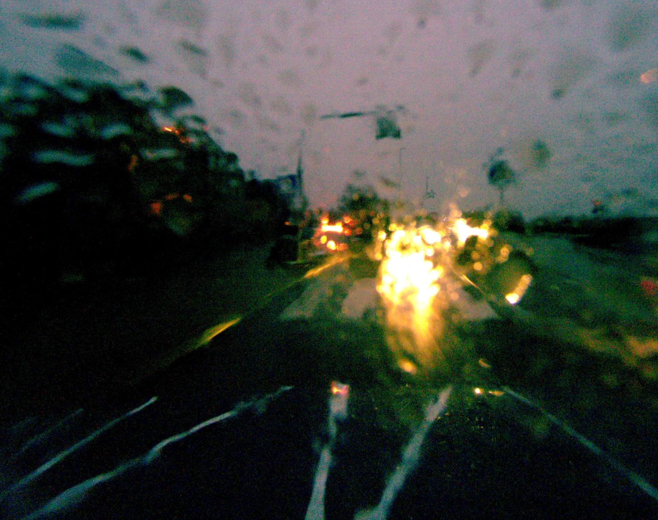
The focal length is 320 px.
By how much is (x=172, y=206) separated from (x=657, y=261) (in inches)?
978

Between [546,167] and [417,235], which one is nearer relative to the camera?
[546,167]

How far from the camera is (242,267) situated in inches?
498

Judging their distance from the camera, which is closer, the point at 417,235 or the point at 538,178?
the point at 538,178

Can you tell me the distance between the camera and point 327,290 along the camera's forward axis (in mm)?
8259

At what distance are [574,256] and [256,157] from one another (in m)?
10.1

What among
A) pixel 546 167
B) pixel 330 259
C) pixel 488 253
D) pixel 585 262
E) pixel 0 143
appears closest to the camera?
pixel 585 262

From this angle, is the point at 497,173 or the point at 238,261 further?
the point at 238,261

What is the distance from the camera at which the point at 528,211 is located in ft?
29.3

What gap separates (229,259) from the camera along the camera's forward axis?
614 inches

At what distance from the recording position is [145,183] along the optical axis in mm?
22413

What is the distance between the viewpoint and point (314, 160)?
11722 mm

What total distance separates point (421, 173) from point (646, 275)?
40.2 metres

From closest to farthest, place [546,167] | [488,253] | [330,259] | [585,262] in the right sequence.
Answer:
[585,262], [546,167], [488,253], [330,259]

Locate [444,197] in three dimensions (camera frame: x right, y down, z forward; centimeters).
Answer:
(377, -201, 995)

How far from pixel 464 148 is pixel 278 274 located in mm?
7167

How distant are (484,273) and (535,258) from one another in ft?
4.98

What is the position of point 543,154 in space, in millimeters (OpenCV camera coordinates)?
(6242, -3063, 8652)

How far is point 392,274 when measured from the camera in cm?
1059

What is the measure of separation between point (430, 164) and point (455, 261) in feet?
14.3

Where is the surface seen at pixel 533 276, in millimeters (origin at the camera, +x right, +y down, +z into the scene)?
(5723, 457, 8671)

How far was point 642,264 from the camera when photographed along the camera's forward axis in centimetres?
373

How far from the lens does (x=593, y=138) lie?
148 inches
